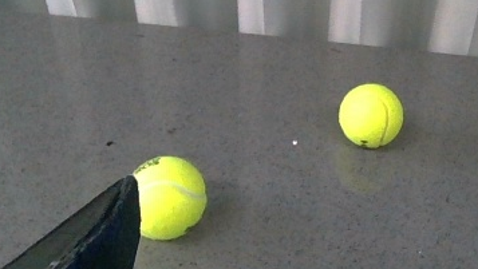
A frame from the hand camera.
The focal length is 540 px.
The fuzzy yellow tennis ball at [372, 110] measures 64 millimetres across.
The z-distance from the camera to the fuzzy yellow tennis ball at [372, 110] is 536 millimetres.
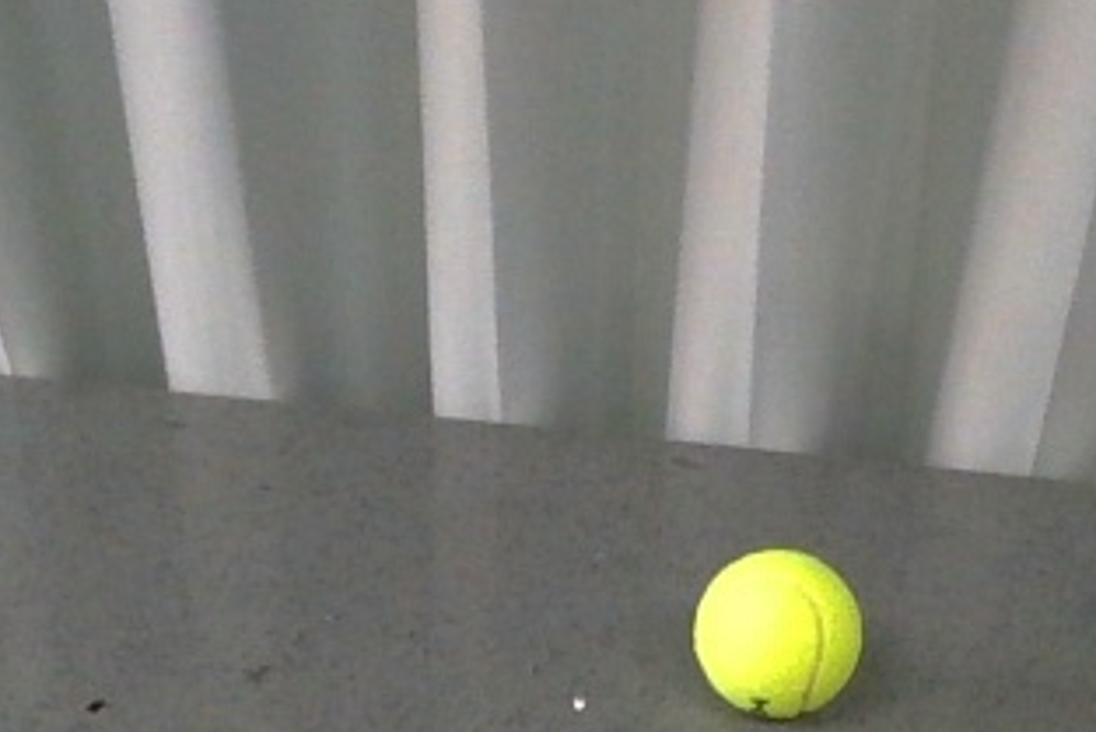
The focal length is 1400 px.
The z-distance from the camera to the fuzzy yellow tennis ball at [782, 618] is 537 millimetres.
